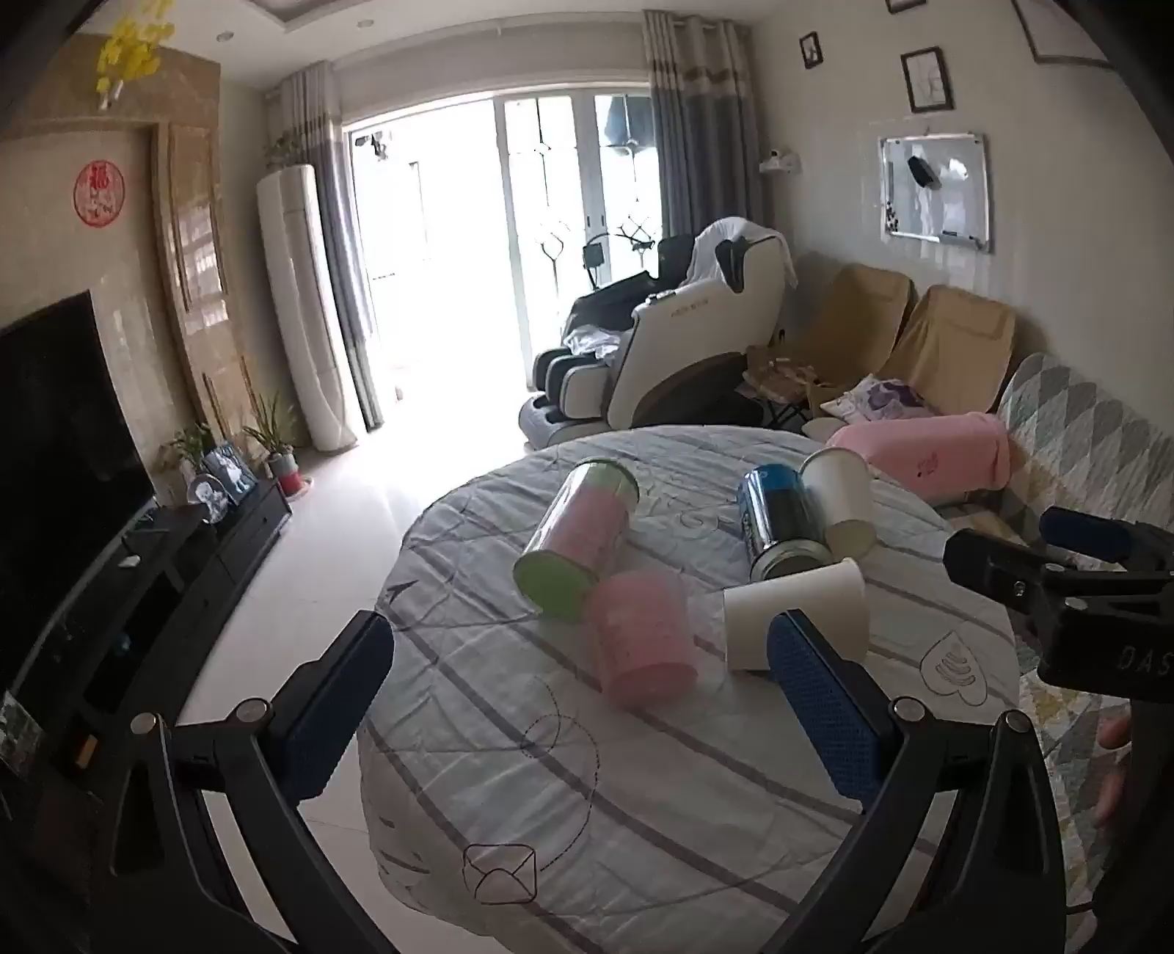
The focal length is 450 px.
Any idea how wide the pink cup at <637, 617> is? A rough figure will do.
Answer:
5 centimetres
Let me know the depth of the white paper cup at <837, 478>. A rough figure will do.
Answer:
34 centimetres
